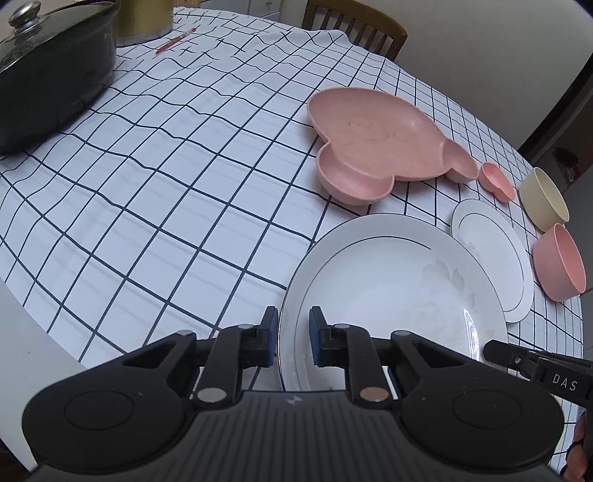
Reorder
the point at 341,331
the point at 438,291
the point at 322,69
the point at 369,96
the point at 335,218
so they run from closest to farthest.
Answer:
the point at 341,331 → the point at 438,291 → the point at 335,218 → the point at 369,96 → the point at 322,69

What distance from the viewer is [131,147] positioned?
0.233 metres

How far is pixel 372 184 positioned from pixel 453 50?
42.98 inches

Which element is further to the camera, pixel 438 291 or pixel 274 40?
pixel 274 40

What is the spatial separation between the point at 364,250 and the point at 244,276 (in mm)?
90

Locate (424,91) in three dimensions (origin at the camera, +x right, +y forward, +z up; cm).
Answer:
(26.5, 45.1, 31.4)

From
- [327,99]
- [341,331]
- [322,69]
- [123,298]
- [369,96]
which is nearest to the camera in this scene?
[341,331]

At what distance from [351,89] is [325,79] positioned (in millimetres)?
82

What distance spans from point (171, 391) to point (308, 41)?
1.898 feet

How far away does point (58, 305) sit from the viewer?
15.2 cm

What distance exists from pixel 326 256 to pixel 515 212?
1.212 ft

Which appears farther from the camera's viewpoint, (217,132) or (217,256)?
(217,132)

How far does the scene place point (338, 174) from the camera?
24.5 centimetres

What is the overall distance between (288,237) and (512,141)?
1391mm

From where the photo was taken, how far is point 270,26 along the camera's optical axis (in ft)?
1.477

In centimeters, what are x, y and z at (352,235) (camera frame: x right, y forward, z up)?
(4.3, 19.8, 0.8)

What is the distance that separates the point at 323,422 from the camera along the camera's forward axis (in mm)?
51

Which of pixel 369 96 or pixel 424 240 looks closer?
pixel 424 240

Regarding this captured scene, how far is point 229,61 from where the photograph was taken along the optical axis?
34.0 centimetres

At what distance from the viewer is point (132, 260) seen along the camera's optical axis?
0.607 feet

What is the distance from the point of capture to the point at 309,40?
432 mm

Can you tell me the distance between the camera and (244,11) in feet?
2.243

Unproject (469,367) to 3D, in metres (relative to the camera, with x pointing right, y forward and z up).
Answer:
(0.051, 0.063, -0.035)
